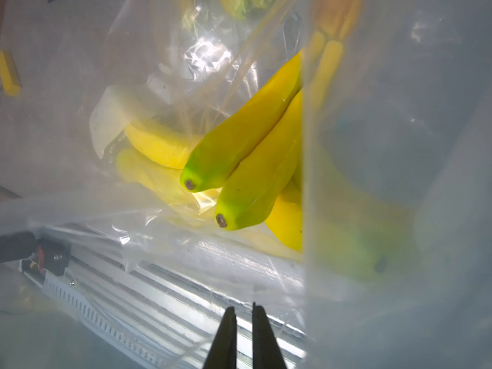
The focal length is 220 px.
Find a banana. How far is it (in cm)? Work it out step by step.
Location: (226, 145)
Edges: (234, 113), (263, 138)
Apparent size = √((263 − 234)² + (138 − 113)²) = 38 px
True size ≈ 2.4 cm
Depth = focal length × true size ÷ apparent size = 220 × 2.4 ÷ 38 = 13.9 cm
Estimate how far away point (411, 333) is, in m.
0.221
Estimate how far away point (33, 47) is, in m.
0.448
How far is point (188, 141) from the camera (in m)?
0.218
